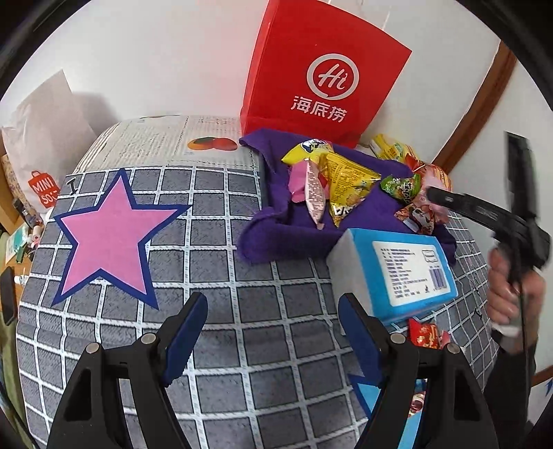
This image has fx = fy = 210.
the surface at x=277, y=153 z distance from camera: 31.1 cm
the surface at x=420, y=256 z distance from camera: 19.1 cm
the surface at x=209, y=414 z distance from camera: 11.7 cm
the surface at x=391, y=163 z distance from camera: 37.6 cm
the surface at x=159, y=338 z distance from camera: 7.0 cm
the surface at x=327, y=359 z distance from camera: 16.6 cm
